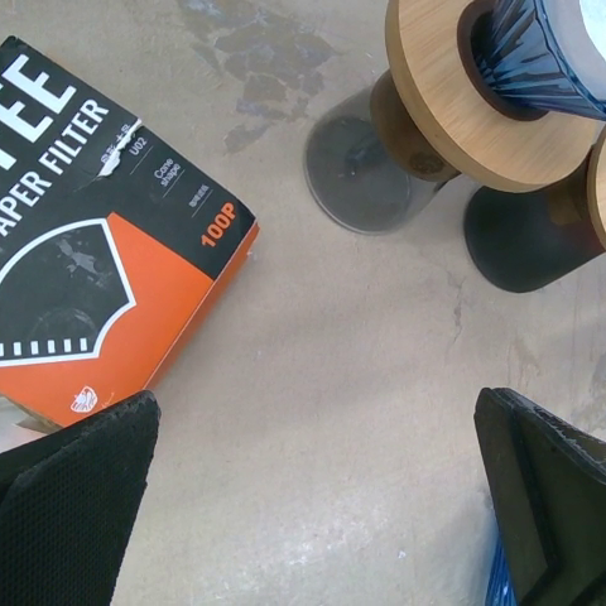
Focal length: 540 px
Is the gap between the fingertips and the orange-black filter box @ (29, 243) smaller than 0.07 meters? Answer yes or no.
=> No.
